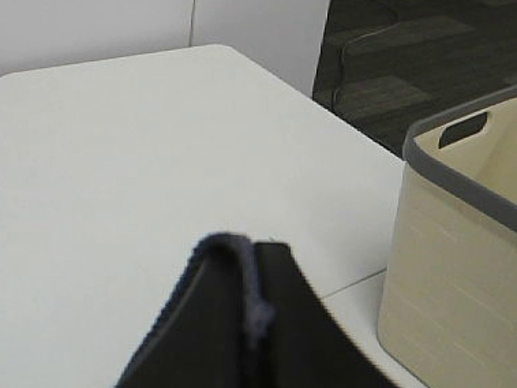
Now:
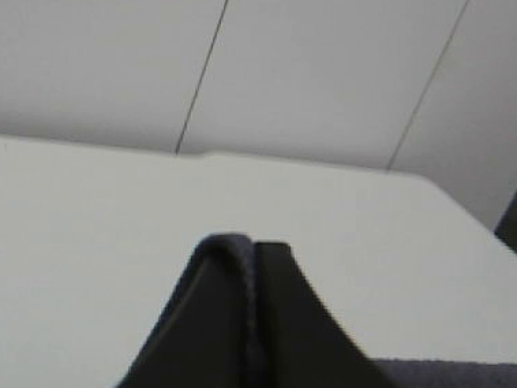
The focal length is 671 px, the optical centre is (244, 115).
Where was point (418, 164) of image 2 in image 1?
[217, 31]
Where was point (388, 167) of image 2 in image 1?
[189, 41]
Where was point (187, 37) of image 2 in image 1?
out of view
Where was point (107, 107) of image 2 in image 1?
out of view
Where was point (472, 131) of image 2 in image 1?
out of view
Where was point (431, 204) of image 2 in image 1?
[224, 64]
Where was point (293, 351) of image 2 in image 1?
on the gripper
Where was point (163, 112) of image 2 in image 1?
out of view
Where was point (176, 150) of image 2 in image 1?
out of view
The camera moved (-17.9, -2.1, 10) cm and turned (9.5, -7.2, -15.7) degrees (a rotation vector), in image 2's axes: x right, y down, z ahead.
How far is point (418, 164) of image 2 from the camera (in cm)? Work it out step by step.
Same point in image 1: (217, 31)
Lens distortion: small
With the camera's turn undone = (217, 31) rotated by (-9.5, 7.2, 15.7) degrees = (309, 149)
Parallax in x = 309 − 418 = -109 px
Pixels from centre = 309 − 244 = 65 px
Depth = (focal length × move right − pixels from centre × move ahead) / parallax = (671 × (-17.9) − 65 × 10) / (-109) = (-12010.9 − 650) / (-109) = -12660.9 / (-109) = 116.2 cm
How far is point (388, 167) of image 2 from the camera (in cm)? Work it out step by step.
Same point in image 1: (189, 41)
Lens distortion: small
With the camera's turn undone = (189, 41) rotated by (-9.5, 7.2, 15.7) degrees = (279, 151)
Parallax in x = 279 − 388 = -109 px
Pixels from centre = 279 − 244 = 35 px
Depth = (focal length × move right − pixels from centre × move ahead) / parallax = (671 × (-17.9) − 35 × 10) / (-109) = (-12010.9 − 350) / (-109) = -12360.9 / (-109) = 113.4 cm
